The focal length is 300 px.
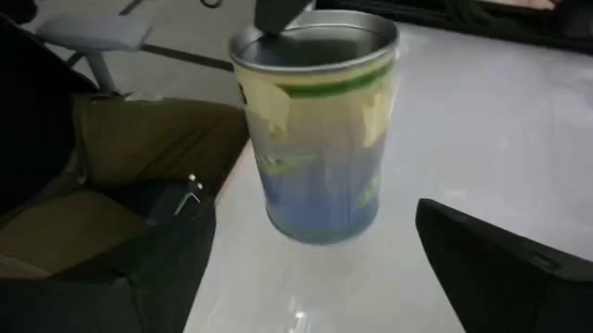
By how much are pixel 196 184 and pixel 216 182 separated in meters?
0.033

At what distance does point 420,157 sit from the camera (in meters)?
0.349

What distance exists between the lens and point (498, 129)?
36.6 cm

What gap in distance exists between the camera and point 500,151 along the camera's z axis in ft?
1.147

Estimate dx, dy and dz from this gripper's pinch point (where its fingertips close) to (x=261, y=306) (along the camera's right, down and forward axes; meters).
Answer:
(-0.040, 0.109, 0.165)

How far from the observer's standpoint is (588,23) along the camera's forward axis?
1.331 ft

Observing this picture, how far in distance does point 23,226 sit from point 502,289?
0.692 metres

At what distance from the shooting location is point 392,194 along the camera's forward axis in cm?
32.7

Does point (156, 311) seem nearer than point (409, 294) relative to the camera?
Yes

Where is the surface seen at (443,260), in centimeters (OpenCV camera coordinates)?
(4.6, 2.8, 9.1)

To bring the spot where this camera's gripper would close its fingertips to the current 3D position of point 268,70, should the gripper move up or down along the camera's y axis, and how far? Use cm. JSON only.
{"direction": "up", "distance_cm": 5.2}

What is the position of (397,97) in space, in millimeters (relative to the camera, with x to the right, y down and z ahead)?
(138, -93, 402)

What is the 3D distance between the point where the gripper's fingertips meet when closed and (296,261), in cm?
19.9

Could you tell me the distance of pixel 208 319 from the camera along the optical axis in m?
0.270

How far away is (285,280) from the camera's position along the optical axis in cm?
28.5

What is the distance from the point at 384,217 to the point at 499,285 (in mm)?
249

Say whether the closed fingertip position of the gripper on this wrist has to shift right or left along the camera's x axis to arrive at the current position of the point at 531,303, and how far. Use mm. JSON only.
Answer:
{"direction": "right", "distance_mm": 39}

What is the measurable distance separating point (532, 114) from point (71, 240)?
730mm

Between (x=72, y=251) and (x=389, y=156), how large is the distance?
540 mm

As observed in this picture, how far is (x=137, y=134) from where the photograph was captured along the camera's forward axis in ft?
2.012

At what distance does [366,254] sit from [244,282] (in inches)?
4.76

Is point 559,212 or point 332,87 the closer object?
point 332,87

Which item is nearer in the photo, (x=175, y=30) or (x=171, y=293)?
(x=171, y=293)

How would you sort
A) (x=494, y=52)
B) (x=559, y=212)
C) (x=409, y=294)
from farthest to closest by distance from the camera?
(x=494, y=52)
(x=559, y=212)
(x=409, y=294)

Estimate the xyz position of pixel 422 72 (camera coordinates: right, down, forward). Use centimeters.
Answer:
(18.3, -13.4, 42.5)

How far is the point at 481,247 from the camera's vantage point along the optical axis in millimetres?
75

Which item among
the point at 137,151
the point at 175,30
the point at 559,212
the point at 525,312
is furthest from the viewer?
the point at 175,30
